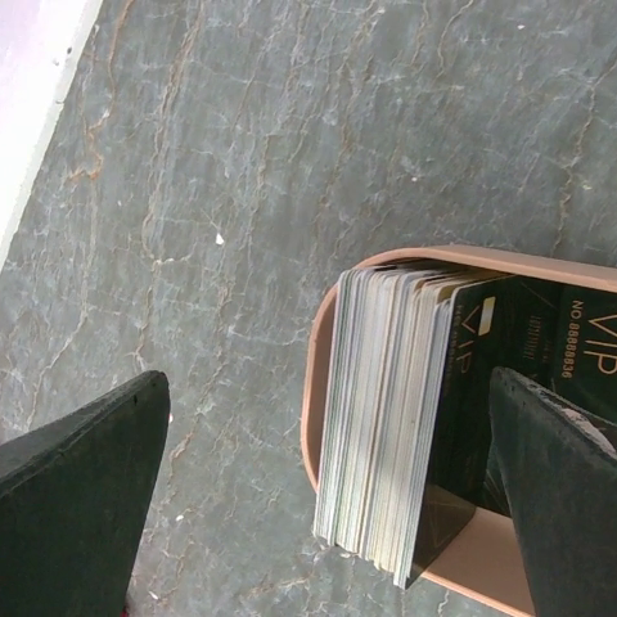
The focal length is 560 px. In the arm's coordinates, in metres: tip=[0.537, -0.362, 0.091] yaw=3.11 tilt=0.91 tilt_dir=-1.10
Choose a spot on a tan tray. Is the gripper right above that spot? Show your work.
Tan tray: at (478, 571)
Spot straight below the gripper: (343, 373)
Error right in the image ≈ 0.032 m
Error up in the image ≈ -0.065 m
Image right, in the arm's axes = (cos(yaw), sin(yaw)) = (cos(3.11), sin(3.11)) = (-1.000, 0.032)
Image up, in the arm's axes = (-sin(yaw), cos(yaw)) = (-0.032, -1.000)
Move = error right × image right + error up × image up = 0.032 × (-1.000, 0.032) + (-0.065) × (-0.032, -1.000) = (-0.030, 0.066) m
Target = tip + move = (0.537, -0.362) + (-0.030, 0.066) = (0.507, -0.296) m
Distance to move = √((-0.030)² + 0.066²) = 0.072 m
Lined up (within 0.02 m)? 0.072 ≥ 0.02, so no
